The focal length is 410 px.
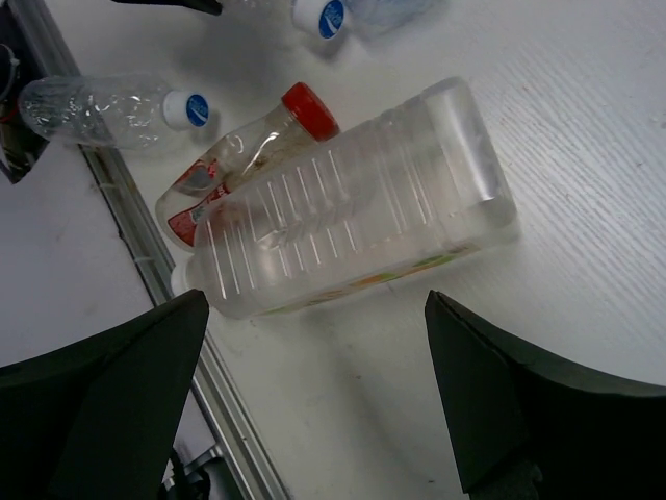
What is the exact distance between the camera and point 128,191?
1.324 feet

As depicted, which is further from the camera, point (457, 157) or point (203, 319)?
point (457, 157)

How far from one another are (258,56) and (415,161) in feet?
0.691

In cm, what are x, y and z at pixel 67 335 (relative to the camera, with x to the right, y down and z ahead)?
(-28.7, 8.6, 43.5)

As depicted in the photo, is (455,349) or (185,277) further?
(185,277)

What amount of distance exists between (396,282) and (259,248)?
9.7cm

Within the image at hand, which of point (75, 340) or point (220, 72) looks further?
point (75, 340)

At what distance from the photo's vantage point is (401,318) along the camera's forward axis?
274mm

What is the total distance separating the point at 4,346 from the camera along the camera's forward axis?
49.4 cm

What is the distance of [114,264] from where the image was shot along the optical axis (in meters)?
0.401

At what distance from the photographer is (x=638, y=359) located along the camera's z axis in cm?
21.5

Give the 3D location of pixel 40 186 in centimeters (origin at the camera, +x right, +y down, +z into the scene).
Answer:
(-33.9, -8.0, 46.6)

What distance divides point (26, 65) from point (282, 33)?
35.7 cm

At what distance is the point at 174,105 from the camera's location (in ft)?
0.833

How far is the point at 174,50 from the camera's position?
381 mm

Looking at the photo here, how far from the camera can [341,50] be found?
0.301 meters

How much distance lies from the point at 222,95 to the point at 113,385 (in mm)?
317

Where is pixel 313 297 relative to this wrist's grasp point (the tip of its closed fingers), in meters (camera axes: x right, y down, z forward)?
(-0.005, 0.007, 0.084)

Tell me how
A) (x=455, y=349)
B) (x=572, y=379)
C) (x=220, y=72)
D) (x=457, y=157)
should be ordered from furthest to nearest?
(x=220, y=72) → (x=457, y=157) → (x=455, y=349) → (x=572, y=379)

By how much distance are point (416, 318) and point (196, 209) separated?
174 millimetres

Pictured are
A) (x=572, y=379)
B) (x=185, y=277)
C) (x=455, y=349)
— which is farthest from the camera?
(x=185, y=277)

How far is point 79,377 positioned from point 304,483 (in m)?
0.273

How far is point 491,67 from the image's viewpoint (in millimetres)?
254

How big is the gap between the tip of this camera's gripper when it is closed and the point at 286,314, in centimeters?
16.6

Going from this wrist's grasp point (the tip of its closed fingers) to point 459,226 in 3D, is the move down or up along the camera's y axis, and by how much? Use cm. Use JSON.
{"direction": "up", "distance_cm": 3.0}

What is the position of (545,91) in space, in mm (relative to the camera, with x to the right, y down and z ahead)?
(126, -98, 240)

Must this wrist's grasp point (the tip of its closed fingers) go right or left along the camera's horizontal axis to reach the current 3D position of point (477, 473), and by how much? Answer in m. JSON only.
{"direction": "right", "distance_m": 0.042}
